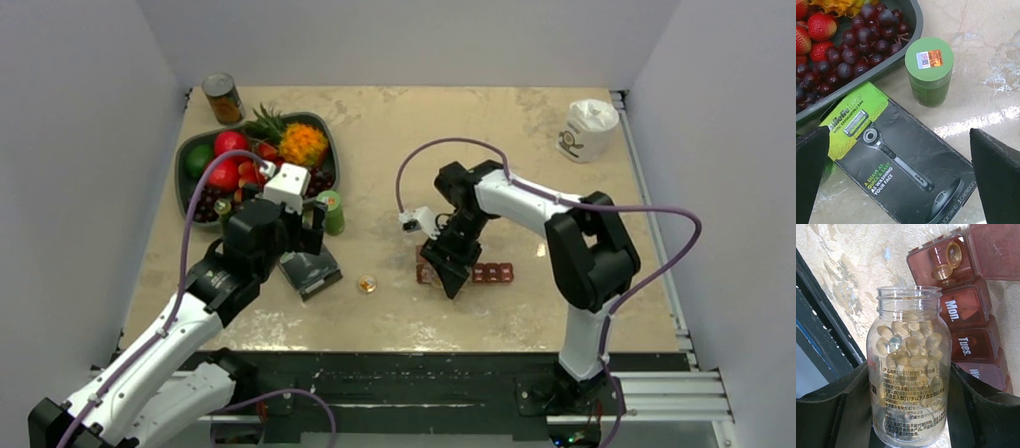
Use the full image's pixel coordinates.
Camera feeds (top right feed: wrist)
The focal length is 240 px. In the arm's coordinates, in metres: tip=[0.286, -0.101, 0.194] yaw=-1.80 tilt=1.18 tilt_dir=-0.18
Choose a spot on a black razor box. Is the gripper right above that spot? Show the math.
Black razor box: pixel (895, 159)
Where the gripper would land: (915, 153)
Error right in the image ≈ -0.022 m
Error up in the image ≈ -0.007 m
Image right, in the arm's axes = (cos(yaw), sin(yaw)) = (cos(-1.80), sin(-1.80)) = (-0.227, -0.974)
Image up, in the arm's axes = (-sin(yaw), cos(yaw)) = (0.974, -0.227)
Move = error right × image right + error up × image up = -0.022 × (-0.227, -0.974) + (-0.007) × (0.974, -0.227) = (-0.002, 0.023) m
Goal = tip + move = (0.286, -0.101) + (-0.002, 0.023) = (0.284, -0.078) m
Distance to move = √((-0.002)² + 0.023²) = 0.023 m
Lined up (within 0.02 m)? 0.023 ≥ 0.02, so no
